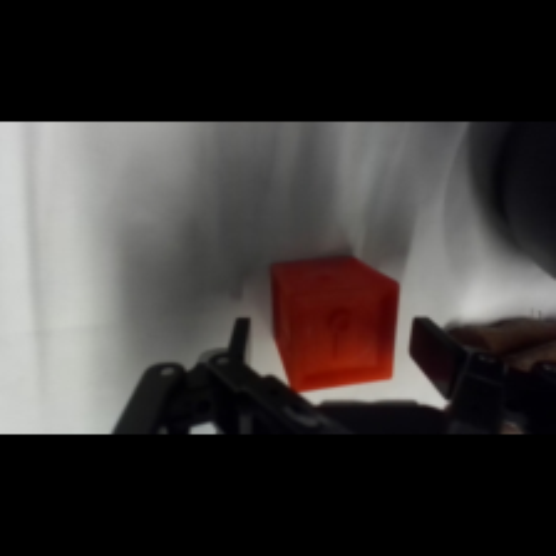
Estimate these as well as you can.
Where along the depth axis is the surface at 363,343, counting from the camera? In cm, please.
Close to 14.8 cm.
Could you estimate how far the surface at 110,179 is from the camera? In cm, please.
Depth: 15.5 cm.
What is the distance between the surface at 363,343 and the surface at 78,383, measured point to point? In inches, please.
Around 6.8 in, point to point.
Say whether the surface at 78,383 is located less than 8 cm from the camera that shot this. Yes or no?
no
